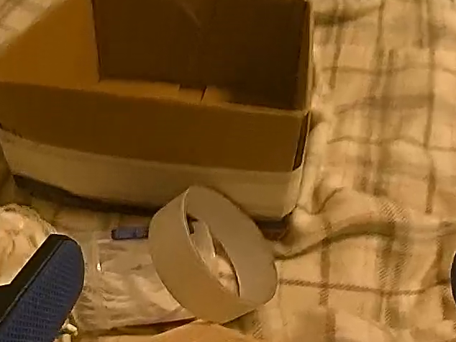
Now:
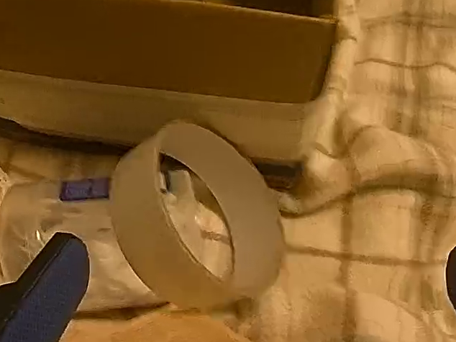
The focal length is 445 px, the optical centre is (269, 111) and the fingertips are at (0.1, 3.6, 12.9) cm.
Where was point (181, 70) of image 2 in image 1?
[192, 149]
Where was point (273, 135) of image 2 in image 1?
[265, 197]
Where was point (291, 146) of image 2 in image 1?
[279, 205]
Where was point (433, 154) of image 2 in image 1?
[391, 208]
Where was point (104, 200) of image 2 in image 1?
[144, 240]
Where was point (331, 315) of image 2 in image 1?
[316, 327]
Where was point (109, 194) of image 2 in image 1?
[148, 235]
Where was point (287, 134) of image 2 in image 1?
[276, 195]
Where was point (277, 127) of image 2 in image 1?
[268, 190]
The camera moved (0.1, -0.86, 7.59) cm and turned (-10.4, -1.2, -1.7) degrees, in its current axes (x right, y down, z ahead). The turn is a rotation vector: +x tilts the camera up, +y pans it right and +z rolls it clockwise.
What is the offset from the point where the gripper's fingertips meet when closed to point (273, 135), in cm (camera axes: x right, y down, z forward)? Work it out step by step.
Match in image 1: (265, 197)
Lens distortion: small
Corrected for the turn = (265, 197) rotated by (10.4, 1.2, 1.7) degrees = (273, 115)
Parallax in y = 115 - 135 = -20 px
Pixels from centre = 115 - 111 = 4 px
Depth = (focal length * move down - pixels from centre * move ahead) / parallax = (445 * (-0.86) - 4 * 7.59) / (-20) = (-382.7 - 30.36) / (-20) = -413.06 / (-20) = 20.7 cm
Right of the camera = (x - centre x) * depth / focal length = (273 - 269) * 20.7 / 445 = 0.2 cm
Down from the camera = (y - centre y) * depth / focal length = (135 - 111) * 20.7 / 445 = 1.1 cm
From the fingertips = (right, down, depth) - fingertips = (0.2, 1.1, 20.7) - (0.1, 3.6, 12.9) = (0.1, -2.5, 7.8) cm
Between the fingers? no
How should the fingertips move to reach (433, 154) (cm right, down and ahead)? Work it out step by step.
Match in image 1: (391, 208)
Lens distortion: too large to triangulate
Depth: about 23.7 cm
Right of the camera: about 9.2 cm
Down from the camera: about 2.4 cm
From the fingertips = (right, down, depth) - fingertips = (9.2, 2.4, 23.7) - (0.1, 3.6, 12.9) = (9.1, -1.2, 10.8) cm
Between the fingers? no
